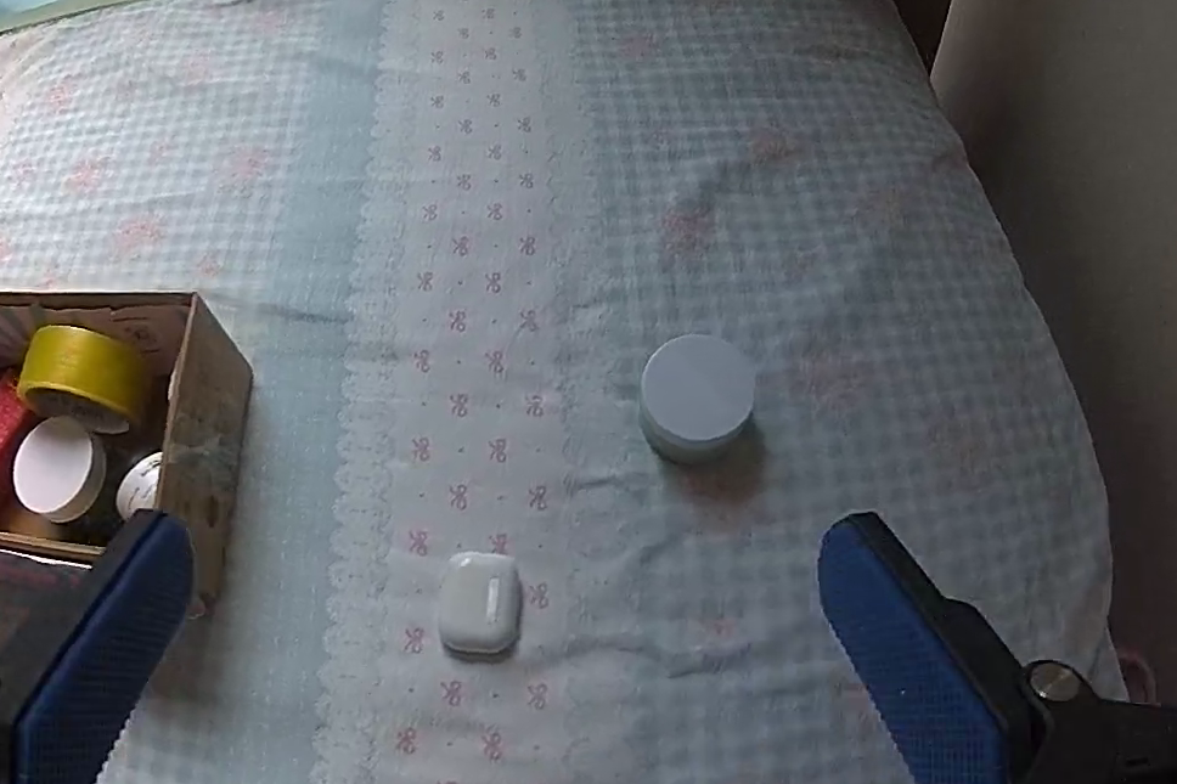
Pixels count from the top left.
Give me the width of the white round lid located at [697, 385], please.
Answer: 6.6 centimetres
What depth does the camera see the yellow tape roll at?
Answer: 40.9 centimetres
